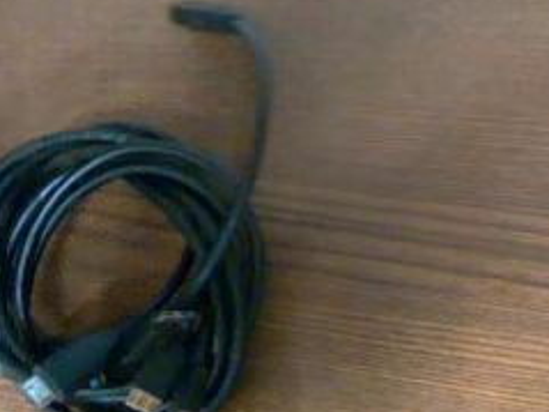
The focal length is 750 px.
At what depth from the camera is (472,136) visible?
29.9 cm

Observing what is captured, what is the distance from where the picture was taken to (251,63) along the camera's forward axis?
361 mm

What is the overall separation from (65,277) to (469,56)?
0.20 meters

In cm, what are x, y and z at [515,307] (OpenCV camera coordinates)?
(8.8, 3.7, 26.3)

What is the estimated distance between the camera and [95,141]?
1.060 ft

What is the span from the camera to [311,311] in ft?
0.96

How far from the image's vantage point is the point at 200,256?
0.30 metres

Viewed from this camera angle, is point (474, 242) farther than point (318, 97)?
No

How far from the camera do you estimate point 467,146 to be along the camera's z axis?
0.979ft

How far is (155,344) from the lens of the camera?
0.29 metres

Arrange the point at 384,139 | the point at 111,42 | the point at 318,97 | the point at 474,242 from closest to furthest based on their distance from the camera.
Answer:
the point at 474,242
the point at 384,139
the point at 318,97
the point at 111,42

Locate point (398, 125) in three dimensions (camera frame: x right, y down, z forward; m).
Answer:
(0.053, -0.034, 0.315)

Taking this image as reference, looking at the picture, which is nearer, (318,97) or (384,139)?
(384,139)

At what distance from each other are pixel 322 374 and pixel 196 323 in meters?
0.05

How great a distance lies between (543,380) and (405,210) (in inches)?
3.41

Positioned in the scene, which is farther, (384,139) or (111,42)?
(111,42)

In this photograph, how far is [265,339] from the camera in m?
0.30

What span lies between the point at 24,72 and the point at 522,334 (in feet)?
0.96

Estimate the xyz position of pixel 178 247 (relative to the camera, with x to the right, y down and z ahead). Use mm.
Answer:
(-40, 18, 331)

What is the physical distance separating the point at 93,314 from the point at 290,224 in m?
0.09

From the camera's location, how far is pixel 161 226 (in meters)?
0.34

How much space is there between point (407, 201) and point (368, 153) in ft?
0.10

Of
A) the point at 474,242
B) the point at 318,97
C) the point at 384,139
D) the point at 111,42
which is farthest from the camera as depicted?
the point at 111,42
